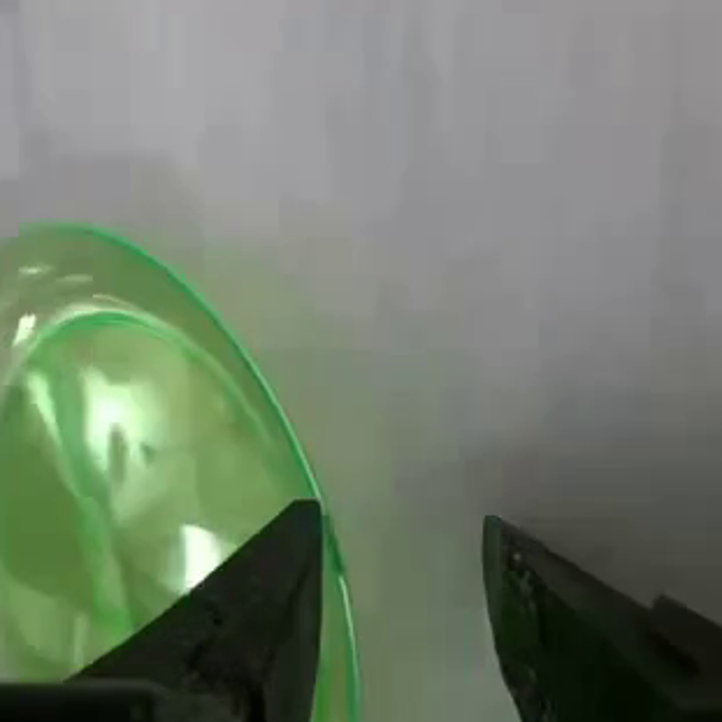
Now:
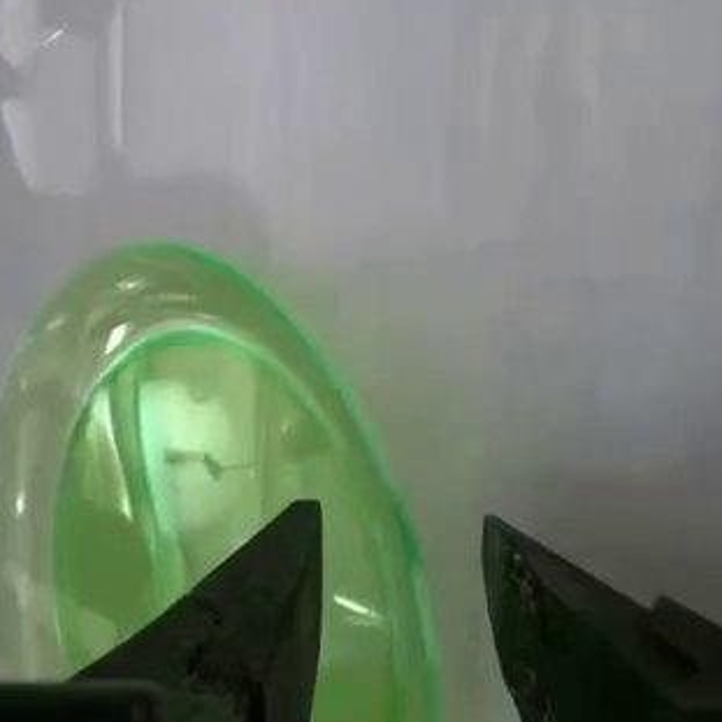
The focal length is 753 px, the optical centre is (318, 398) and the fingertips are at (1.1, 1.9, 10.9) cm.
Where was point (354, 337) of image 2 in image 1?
[269, 318]
